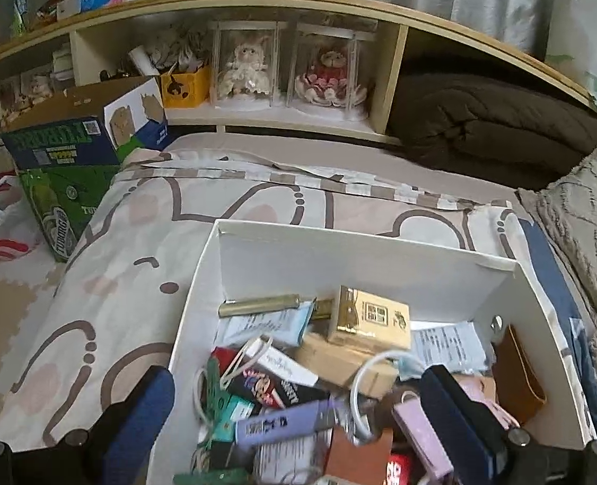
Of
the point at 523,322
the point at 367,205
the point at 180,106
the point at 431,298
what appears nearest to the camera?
the point at 523,322

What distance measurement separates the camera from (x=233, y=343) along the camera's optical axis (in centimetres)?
27.9

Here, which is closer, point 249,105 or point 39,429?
point 39,429

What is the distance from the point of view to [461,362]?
252 millimetres

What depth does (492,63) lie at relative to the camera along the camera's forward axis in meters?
0.58

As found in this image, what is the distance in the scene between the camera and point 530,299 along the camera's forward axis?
0.840 feet

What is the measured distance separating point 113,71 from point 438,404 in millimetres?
917

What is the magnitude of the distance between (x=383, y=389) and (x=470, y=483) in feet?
0.62

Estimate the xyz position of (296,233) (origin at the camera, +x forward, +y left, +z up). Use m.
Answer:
(0.271, 0.002, 0.007)

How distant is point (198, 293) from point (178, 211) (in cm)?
23.4

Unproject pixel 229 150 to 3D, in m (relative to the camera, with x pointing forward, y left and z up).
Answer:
(0.492, 0.107, 0.146)

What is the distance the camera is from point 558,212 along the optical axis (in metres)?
0.51

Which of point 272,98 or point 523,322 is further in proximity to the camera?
point 272,98

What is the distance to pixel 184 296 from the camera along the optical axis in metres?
0.34

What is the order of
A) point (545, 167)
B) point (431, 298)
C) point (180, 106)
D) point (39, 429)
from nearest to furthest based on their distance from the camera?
point (39, 429)
point (431, 298)
point (545, 167)
point (180, 106)

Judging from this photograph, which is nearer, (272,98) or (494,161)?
(494,161)

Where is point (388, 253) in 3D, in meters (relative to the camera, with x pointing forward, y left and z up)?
(0.283, -0.080, -0.009)

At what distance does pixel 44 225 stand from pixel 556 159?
3.696 feet

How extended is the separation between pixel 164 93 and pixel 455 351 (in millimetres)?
753

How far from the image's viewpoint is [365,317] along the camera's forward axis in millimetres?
275

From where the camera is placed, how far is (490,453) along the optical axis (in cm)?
5.8

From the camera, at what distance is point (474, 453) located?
0.205 ft

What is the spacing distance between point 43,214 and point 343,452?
71.3cm
